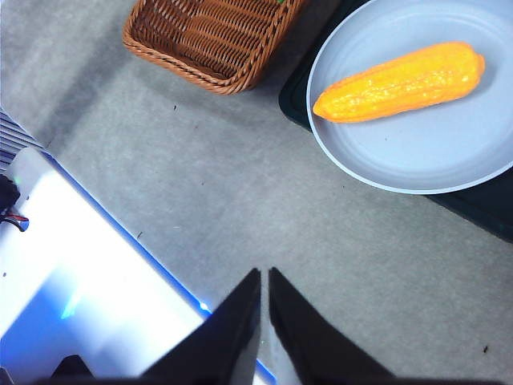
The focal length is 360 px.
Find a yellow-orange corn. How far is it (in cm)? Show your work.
Pixel: (441, 72)
Edge pixels: (392, 60), (405, 110)
Span in the image = √((405 − 392)² + (110 − 60)²) = 52 px
Real span ≈ 4.3 cm
Distance = focal length × real span / span in the image = 360 × 4.3 / 52 = 29.8 cm
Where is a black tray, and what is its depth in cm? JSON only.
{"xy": [485, 204], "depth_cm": 29.1}
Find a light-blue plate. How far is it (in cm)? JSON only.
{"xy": [451, 146], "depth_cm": 30.6}
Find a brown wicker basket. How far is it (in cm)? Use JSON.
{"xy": [218, 43], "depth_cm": 43.3}
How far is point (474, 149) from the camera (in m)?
0.299
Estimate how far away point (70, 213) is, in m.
0.463
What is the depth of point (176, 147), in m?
0.430
